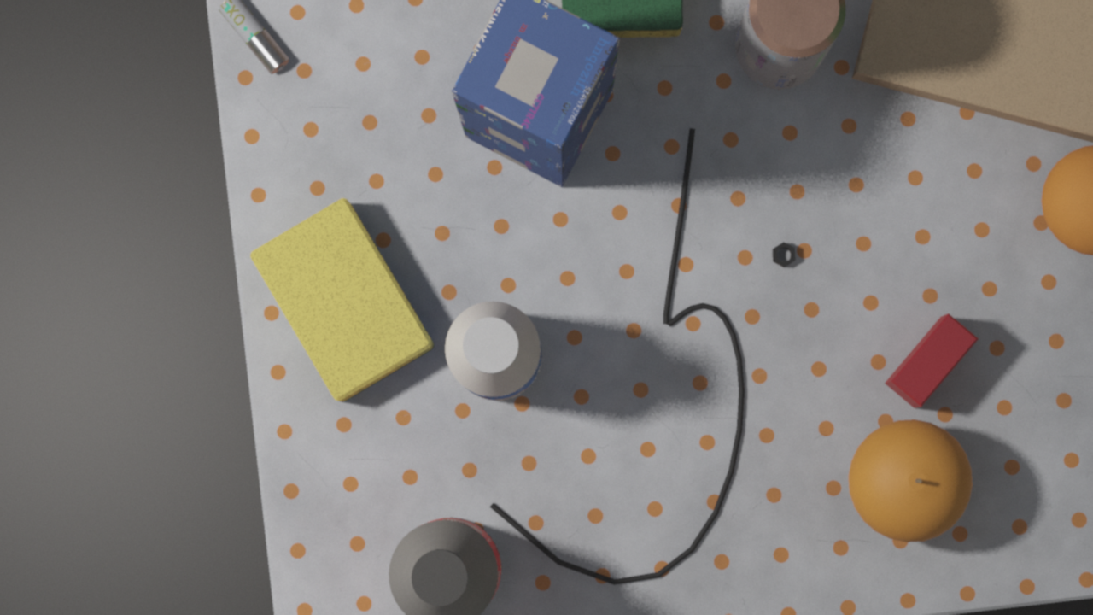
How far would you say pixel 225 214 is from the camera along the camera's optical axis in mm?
2477

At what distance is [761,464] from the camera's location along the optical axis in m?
1.634

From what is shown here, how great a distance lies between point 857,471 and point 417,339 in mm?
264

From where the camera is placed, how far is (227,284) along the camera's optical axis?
2.474 meters

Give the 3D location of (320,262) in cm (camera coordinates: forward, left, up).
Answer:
(161.0, 13.1, 2.6)

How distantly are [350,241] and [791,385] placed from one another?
0.273 metres

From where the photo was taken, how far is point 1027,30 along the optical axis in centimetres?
162.3

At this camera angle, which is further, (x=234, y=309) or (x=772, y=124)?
(x=234, y=309)

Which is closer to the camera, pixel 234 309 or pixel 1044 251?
pixel 1044 251

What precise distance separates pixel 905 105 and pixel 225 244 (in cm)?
97.1

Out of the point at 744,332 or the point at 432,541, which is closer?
the point at 432,541

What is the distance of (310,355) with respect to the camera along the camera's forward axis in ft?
5.274

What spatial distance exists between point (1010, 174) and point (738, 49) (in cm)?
17.8

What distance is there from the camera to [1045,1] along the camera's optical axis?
1624mm

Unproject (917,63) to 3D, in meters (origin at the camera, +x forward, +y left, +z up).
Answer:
(1.623, -0.217, 0.142)

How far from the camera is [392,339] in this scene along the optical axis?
1.607 meters

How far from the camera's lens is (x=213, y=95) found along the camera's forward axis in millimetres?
2484
